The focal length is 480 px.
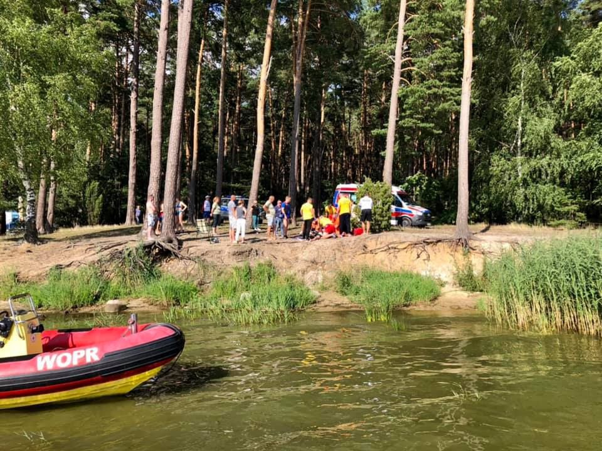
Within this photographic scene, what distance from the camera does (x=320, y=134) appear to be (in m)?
39.2

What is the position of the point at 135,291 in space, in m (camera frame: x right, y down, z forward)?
(-4.97, 1.99, 14.55)

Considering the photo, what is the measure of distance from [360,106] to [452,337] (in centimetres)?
3516

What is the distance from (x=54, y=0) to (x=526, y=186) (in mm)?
23109

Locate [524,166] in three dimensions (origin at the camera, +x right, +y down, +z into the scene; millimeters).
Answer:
(11121, -2917, 24062)

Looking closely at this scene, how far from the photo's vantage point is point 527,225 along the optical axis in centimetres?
2339

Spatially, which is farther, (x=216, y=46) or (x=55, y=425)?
(x=216, y=46)

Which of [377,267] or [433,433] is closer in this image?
[433,433]

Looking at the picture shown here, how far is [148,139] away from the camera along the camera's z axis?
43.7 m

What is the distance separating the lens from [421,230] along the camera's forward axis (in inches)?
844

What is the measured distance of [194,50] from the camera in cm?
2984

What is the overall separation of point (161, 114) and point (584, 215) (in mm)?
19610

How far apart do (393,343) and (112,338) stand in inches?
210

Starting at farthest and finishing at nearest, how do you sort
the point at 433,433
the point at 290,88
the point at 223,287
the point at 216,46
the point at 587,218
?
1. the point at 290,88
2. the point at 216,46
3. the point at 587,218
4. the point at 223,287
5. the point at 433,433

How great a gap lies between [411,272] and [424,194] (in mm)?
14438

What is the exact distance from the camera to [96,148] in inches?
787

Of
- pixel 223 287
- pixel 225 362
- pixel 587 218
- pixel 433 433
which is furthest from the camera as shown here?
pixel 587 218

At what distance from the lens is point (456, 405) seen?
6.48 metres

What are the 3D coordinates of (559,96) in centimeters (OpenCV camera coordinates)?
(1313, -658, 2456)

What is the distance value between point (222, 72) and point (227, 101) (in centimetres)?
1589

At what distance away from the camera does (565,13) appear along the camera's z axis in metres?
26.7

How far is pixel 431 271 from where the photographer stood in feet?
52.7

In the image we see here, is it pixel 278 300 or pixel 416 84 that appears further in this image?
pixel 416 84
